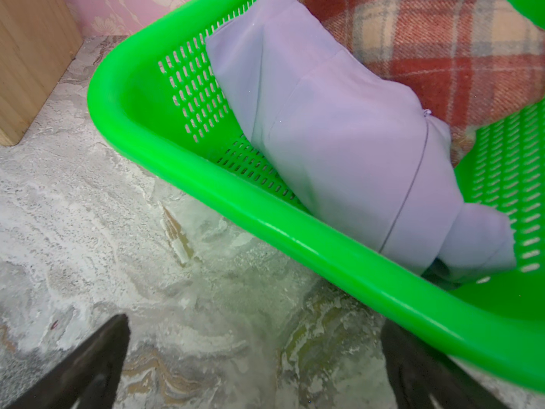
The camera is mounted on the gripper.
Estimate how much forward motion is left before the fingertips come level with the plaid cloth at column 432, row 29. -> 0.144 m
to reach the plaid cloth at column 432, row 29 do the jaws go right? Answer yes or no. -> yes
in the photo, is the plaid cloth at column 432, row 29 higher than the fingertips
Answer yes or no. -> yes
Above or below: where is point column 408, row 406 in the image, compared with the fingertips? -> below
